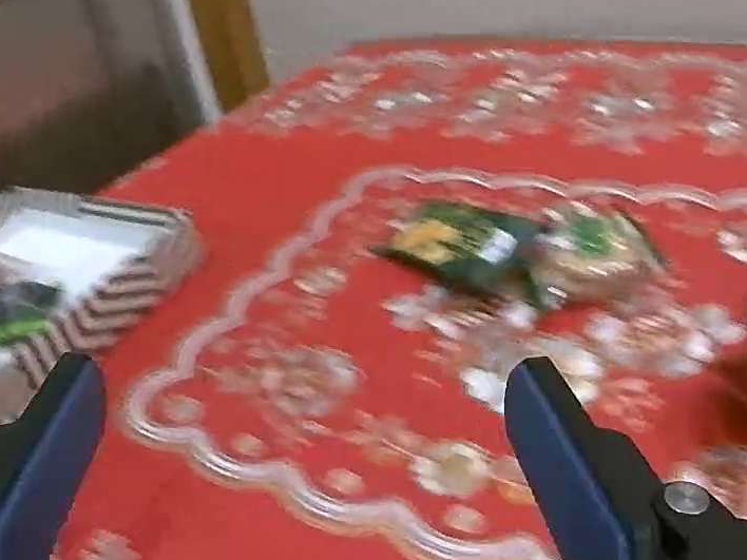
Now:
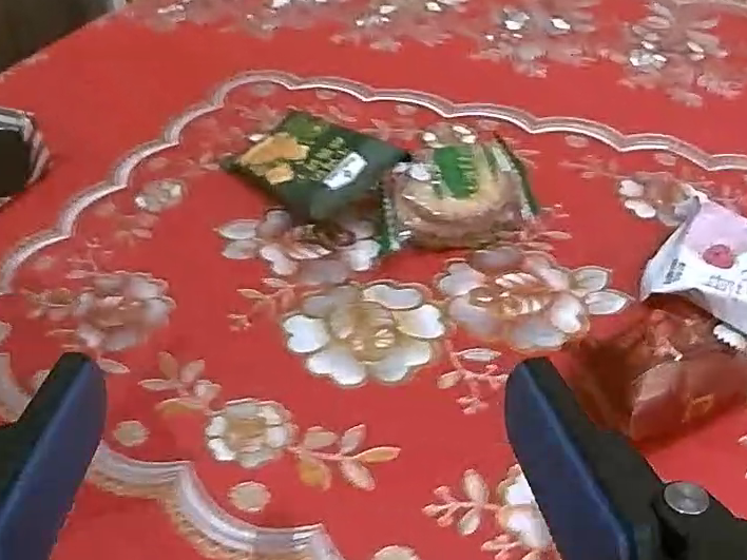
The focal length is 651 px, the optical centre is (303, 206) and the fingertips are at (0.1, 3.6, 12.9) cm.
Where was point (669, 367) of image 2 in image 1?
out of view
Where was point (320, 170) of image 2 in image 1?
[473, 248]
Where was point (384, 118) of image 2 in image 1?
[511, 201]
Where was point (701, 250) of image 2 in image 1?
out of view
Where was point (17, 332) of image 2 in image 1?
[209, 406]
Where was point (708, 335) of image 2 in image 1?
out of view
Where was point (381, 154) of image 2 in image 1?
[525, 230]
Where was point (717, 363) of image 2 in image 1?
out of view
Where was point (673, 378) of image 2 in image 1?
out of view
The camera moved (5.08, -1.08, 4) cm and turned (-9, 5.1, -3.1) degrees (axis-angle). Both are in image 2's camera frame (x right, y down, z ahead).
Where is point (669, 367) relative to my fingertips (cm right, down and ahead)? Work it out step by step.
Match in image 1: out of view, so can't triangulate
Depth by eye ≈ 16.7 cm
Right of the camera ≈ 10.9 cm
Down from the camera ≈ 4.8 cm
From the fingertips = (right, down, depth) - fingertips = (10.9, 4.8, 16.7) - (0.1, 3.6, 12.9) = (10.8, 1.2, 3.8) cm
Would the fingertips close on that exact spot? no
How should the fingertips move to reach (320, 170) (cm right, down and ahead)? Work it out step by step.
Match in image 1: (473, 248)
Lens distortion: small
Without the rotation = (473, 248) rotated by (9, -5.1, 3.1) degrees = (413, 153)
Shift in x = 413 - 320 = 93 px
Pixels from centre = 413 - 303 = 110 px
Depth = (focal length · move right - pixels from centre · move ahead) / shift = (651 · 5.08 - 110 · 4) / 93 = (3307.08 - 440) / 93 = 2867.08 / 93 = 30.8 cm
Right of the camera = (x - centre x) · depth / focal length = (320 - 303) · 30.8 / 651 = 0.8 cm
Down from the camera = (y - centre y) · depth / focal length = (170 - 206) · 30.8 / 651 = -1.7 cm
From the fingertips = (right, down, depth) - fingertips = (0.8, -1.7, 30.8) - (0.1, 3.6, 12.9) = (0.7, -5.3, 17.9) cm
Would the fingertips close on that exact spot? no
